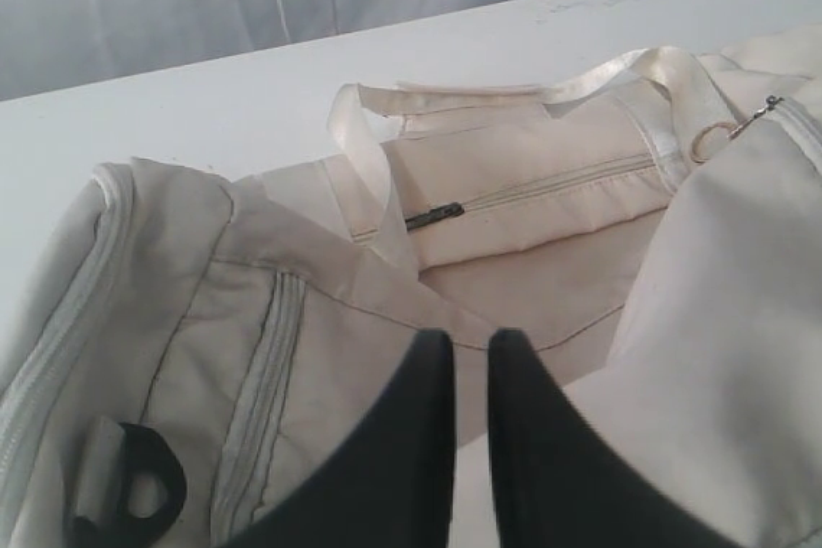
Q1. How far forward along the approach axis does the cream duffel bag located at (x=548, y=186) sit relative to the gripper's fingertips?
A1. 32.7 cm

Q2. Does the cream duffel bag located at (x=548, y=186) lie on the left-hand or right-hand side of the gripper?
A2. Right

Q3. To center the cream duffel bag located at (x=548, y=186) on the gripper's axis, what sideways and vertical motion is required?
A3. Right by 5.5 cm, down by 8.6 cm

